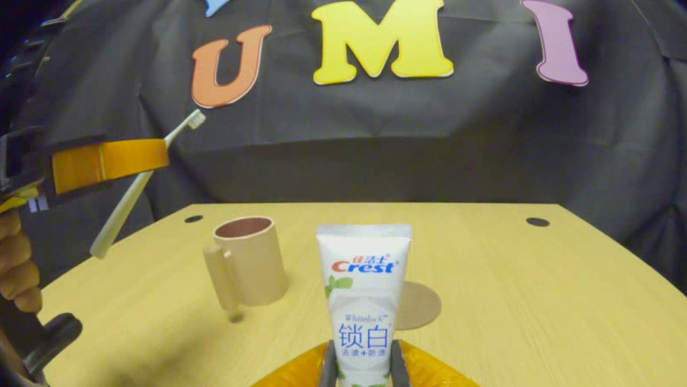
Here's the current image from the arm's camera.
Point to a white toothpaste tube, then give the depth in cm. 364,312, 10.3 cm
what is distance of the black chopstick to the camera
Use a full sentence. There isn't a black chopstick in this view.
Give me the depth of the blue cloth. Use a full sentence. This image doesn't seem to have a blue cloth in it.
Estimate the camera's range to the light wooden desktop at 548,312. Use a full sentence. The estimated depth of the light wooden desktop at 548,312 from the camera is 22.5 cm.
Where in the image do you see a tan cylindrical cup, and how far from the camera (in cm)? 249,261, 29.5 cm
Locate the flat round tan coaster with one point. 419,304
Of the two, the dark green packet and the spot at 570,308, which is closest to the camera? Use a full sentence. I don't see a dark green packet.
